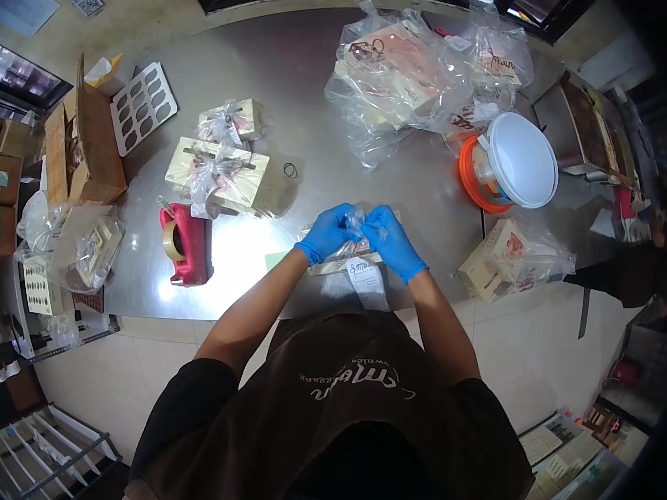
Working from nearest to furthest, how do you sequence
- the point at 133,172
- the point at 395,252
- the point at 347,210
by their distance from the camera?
the point at 395,252 → the point at 347,210 → the point at 133,172

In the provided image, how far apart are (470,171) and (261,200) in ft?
1.743

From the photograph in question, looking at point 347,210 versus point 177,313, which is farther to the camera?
point 177,313

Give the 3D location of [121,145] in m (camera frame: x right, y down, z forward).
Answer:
(-0.690, -0.354, 0.575)

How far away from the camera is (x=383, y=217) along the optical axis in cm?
46.0

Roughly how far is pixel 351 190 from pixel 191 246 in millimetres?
406

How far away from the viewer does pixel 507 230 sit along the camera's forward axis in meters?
0.521

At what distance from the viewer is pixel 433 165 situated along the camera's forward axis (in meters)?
0.620

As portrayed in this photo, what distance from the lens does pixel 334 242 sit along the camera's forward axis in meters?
0.472

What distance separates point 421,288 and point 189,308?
0.586 meters

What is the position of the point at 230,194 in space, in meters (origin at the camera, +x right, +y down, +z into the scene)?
(-0.193, -0.105, 0.447)

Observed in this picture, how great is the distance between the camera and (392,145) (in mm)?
575

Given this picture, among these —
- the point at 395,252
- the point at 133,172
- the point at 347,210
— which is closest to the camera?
the point at 395,252

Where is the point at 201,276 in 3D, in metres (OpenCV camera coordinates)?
(-0.319, 0.066, 0.562)

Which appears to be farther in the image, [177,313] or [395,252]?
[177,313]

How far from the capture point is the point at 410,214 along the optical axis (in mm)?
618

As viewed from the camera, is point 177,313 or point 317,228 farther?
point 177,313

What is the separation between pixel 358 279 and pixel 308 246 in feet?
0.469

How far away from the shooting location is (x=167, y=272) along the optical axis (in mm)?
598

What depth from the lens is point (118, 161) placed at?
549 mm

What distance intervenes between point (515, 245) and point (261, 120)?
72.2 centimetres

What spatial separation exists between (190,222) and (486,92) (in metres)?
0.835

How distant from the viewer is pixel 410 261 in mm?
441
